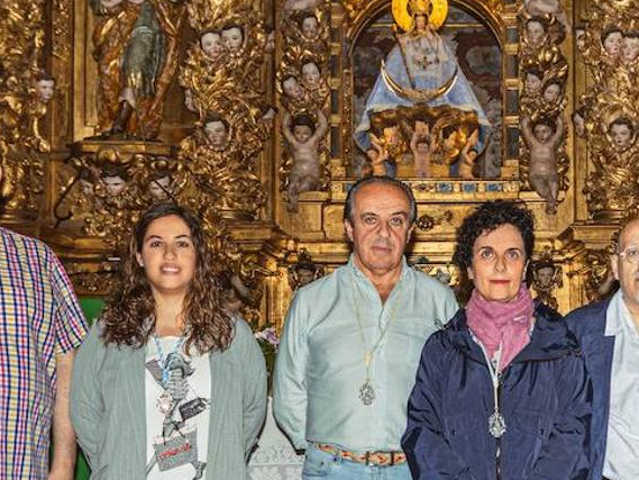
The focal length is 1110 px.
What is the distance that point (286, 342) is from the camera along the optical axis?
330 cm

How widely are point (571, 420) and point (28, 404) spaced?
57.7 inches

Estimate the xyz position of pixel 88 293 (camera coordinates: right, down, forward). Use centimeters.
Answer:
(-143, 34, 720)

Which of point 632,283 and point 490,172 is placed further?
point 490,172

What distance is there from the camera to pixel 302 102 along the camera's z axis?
7.43m

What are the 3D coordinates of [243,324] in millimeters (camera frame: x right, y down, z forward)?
(-216, 244, 3254)

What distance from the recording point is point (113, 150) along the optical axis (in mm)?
7417

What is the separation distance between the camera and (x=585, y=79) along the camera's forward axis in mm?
7253

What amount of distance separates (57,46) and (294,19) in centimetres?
157

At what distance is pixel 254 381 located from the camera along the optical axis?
10.5 ft

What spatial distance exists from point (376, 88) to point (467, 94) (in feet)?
2.10

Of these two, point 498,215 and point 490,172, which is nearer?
point 498,215

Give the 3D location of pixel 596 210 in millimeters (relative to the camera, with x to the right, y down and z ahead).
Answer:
(1790, -191, 7009)

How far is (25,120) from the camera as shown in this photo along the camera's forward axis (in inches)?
290

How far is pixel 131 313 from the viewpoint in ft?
10.3

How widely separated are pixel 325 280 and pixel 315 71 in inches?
167

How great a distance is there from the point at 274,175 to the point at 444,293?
4303mm

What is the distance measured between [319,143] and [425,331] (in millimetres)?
4426

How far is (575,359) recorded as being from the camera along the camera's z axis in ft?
9.37

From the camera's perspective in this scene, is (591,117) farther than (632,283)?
Yes

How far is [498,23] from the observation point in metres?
7.56
